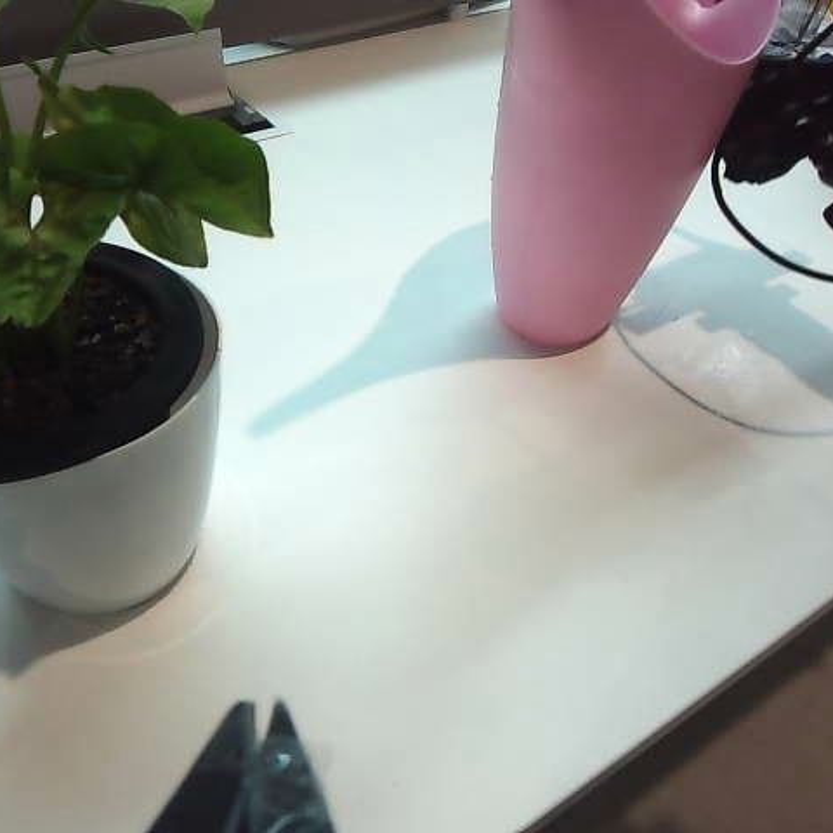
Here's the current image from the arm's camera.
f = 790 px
the can near <601, 174> L/R: Right
the potted plant near <47, 400> left/right of gripper: Left
axial distance tip to the can near <601, 174>: 33 centimeters
